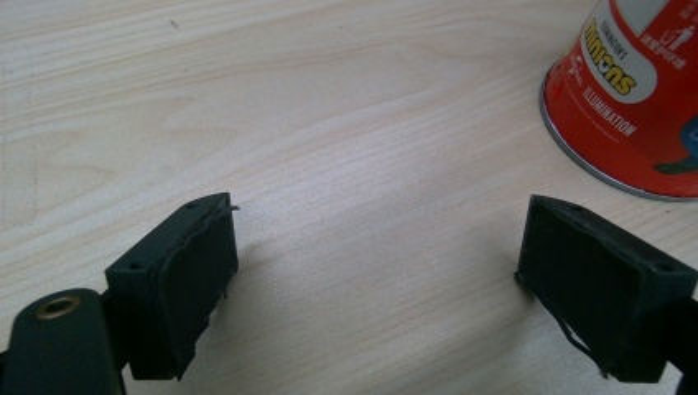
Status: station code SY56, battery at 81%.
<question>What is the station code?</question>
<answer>SY56</answer>
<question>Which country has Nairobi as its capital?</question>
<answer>Kenya</answer>
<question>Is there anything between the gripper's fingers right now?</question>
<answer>No, nothing</answer>
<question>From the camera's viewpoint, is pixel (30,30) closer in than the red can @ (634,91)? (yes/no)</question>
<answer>No.</answer>
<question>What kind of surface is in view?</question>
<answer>It is a pale surface with a wood-grain pattern.</answer>
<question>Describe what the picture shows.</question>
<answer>Two black gripper fingers are open above a light wood-grain surface, with part of a red Minions can at the upper right.</answer>
